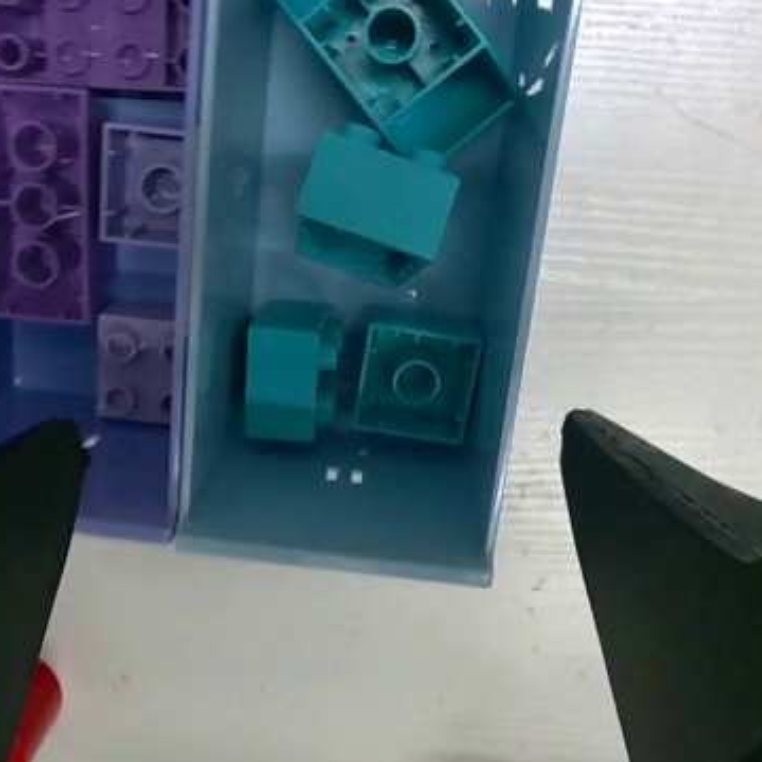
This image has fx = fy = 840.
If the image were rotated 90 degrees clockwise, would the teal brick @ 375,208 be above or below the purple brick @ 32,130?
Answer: Below
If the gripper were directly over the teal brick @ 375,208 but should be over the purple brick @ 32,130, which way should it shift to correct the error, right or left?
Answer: Left
